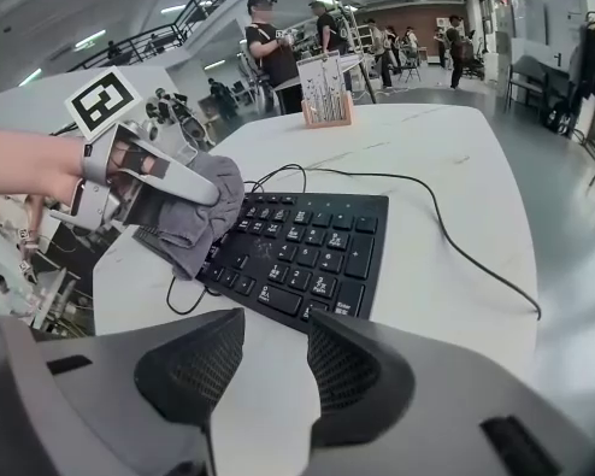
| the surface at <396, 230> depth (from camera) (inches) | 6.2 |
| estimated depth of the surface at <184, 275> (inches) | 7.0 |
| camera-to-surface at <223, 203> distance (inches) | 7.4 |
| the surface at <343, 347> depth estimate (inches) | 3.0 |
